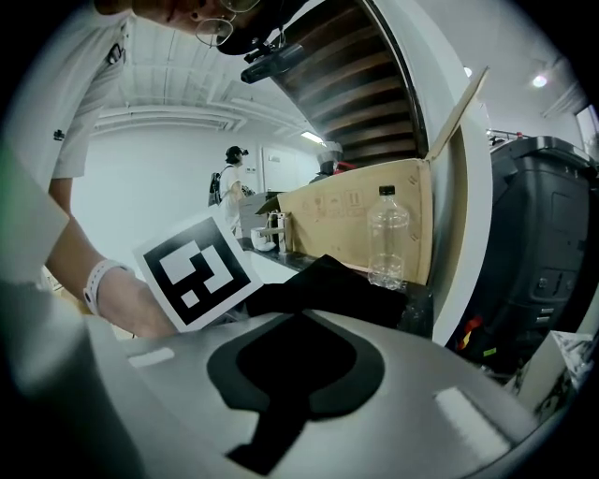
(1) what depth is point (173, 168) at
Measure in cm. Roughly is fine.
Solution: roughly 167 centimetres
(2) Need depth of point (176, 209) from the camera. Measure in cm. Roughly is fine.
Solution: roughly 182 centimetres
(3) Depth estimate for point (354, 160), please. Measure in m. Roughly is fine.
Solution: roughly 2.06 metres
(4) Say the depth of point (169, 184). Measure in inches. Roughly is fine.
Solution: roughly 66 inches
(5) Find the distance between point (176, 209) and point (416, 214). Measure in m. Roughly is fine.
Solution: roughly 2.72 metres
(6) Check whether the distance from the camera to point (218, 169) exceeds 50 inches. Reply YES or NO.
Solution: YES
